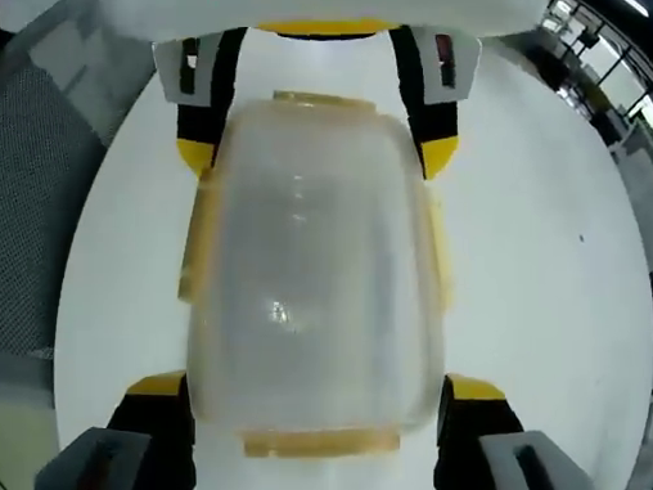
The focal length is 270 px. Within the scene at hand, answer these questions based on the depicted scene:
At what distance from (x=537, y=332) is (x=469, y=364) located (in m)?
0.099

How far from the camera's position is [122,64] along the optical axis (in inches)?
8.13

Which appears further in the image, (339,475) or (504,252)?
(504,252)

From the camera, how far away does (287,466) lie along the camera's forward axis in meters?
0.132

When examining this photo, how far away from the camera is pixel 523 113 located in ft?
1.133

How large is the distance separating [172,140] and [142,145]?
1.30 inches

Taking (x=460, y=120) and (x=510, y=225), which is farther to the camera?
(x=460, y=120)

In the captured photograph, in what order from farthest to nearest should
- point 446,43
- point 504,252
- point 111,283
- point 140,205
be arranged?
1. point 504,252
2. point 140,205
3. point 111,283
4. point 446,43

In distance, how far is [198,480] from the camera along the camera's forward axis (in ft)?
0.378

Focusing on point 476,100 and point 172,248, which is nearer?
point 172,248

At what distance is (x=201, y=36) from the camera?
6.8 cm

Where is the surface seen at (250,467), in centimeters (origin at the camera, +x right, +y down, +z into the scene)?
(-4.7, 14.3, 12.7)

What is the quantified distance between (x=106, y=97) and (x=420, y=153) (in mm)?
338

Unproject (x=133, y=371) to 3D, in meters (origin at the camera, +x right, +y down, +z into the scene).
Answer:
(-0.130, 0.084, 0.135)

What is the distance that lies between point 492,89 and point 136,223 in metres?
0.531

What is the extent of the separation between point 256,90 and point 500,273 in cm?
29.3

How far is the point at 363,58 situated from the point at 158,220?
1.012 ft

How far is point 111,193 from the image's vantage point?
17.7cm

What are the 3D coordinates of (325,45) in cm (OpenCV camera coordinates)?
(0.4, -26.8, 29.5)

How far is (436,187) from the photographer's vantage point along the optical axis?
0.229m

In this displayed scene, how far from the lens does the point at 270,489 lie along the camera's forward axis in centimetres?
12.3

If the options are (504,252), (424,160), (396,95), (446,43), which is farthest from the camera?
(396,95)

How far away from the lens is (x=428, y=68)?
8.3 cm
